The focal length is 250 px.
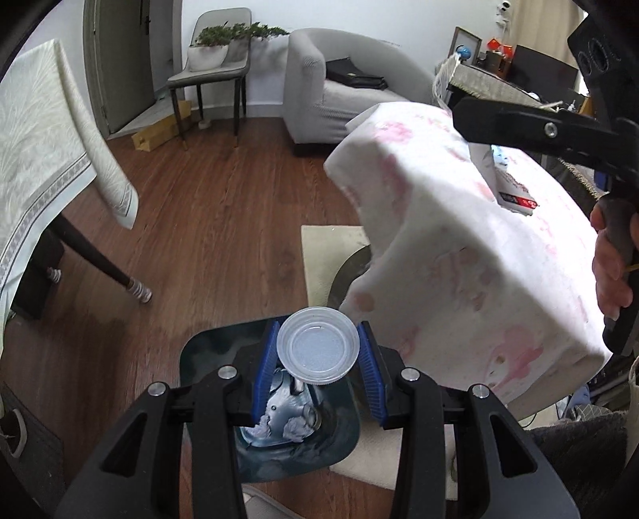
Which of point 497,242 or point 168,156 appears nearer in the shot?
point 497,242

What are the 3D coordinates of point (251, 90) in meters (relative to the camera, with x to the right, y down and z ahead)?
(-0.430, -1.134, 1.262)

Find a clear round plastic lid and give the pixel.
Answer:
(318, 351)

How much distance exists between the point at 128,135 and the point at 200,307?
1701 mm

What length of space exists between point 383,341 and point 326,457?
0.649 ft

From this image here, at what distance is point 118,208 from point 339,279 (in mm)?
507

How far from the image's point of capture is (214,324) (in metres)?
0.598

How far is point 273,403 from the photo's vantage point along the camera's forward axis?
48.2 cm

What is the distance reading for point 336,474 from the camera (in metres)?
0.402

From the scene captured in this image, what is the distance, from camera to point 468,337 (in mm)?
148

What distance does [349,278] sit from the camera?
1.889 feet

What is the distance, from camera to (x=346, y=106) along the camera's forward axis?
2.868ft

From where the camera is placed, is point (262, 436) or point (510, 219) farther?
point (262, 436)

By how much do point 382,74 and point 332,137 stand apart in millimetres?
574

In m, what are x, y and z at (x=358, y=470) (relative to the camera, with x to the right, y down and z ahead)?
(0.090, 0.457, 0.395)

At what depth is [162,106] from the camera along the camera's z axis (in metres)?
1.616

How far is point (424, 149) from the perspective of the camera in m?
0.204

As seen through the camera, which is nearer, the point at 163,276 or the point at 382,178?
the point at 382,178
